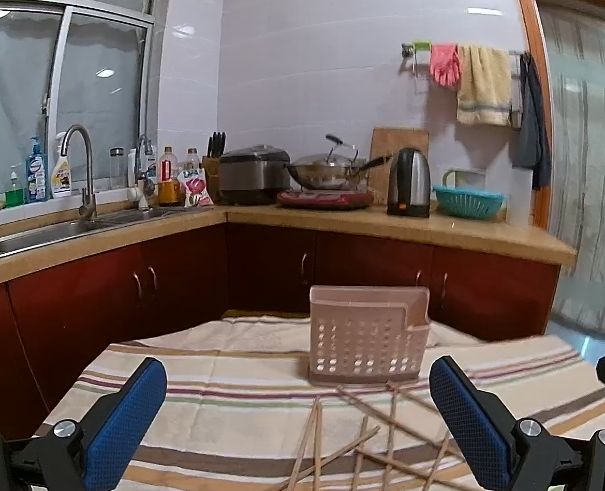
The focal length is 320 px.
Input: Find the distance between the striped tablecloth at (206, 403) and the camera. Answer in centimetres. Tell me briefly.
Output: The distance from the camera to the striped tablecloth at (206, 403) is 40.9 centimetres.
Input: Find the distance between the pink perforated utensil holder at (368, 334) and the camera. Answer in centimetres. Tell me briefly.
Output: The distance from the camera to the pink perforated utensil holder at (368, 334) is 43.5 centimetres.
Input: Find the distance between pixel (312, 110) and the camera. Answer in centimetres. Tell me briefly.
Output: The distance from the camera to pixel (312, 110) is 151.1 centimetres.
